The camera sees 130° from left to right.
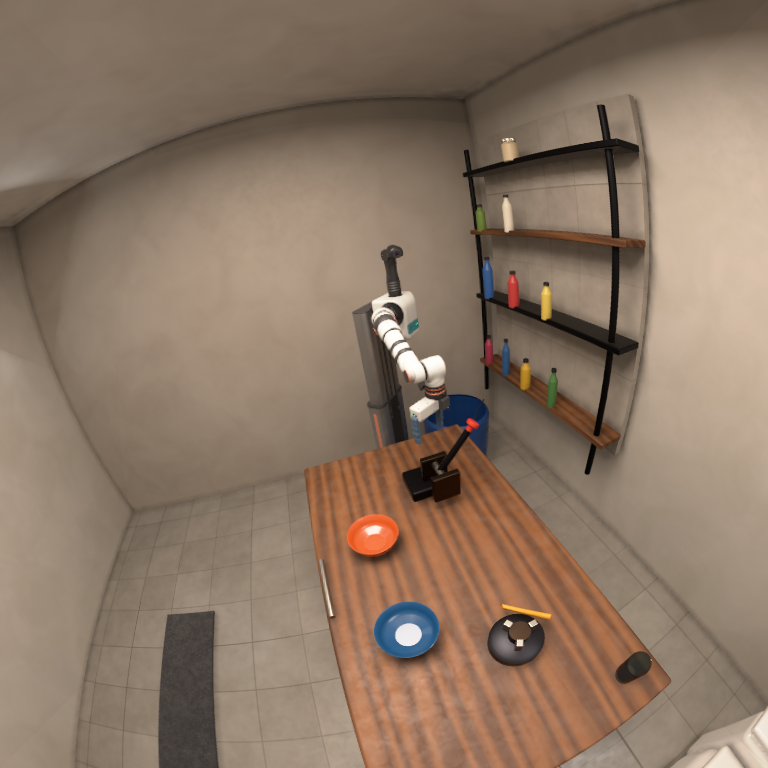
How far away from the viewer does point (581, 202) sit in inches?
49.97

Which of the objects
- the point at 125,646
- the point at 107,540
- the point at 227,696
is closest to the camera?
the point at 227,696

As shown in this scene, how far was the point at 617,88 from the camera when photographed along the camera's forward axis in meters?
0.788

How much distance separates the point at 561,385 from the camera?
1.863 metres

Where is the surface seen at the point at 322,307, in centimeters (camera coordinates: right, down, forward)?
(-41.5, -51.6, 221.1)

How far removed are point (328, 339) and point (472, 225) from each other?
4.420 feet

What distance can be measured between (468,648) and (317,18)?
212.7cm

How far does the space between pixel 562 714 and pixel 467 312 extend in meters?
2.477

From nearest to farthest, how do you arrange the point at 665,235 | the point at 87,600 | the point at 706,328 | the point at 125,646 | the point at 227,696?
the point at 706,328, the point at 665,235, the point at 227,696, the point at 125,646, the point at 87,600

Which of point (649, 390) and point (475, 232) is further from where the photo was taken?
point (475, 232)

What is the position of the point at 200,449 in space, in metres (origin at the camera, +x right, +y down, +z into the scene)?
(-1.450, 0.518, 2.365)

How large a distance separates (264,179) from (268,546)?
2408 mm

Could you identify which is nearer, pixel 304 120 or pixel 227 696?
pixel 227 696

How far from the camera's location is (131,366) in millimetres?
1962

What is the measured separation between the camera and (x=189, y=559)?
1.926m

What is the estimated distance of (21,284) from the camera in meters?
1.371

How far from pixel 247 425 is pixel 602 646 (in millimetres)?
2468

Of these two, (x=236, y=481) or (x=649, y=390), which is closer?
(x=649, y=390)

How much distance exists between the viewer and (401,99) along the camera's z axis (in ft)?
5.676

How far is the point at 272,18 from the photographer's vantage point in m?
0.653

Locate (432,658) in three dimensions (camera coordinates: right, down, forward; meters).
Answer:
(0.124, 0.704, 0.659)

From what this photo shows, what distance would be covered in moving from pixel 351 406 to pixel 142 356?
5.335ft

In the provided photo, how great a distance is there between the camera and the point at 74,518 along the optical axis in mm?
1587
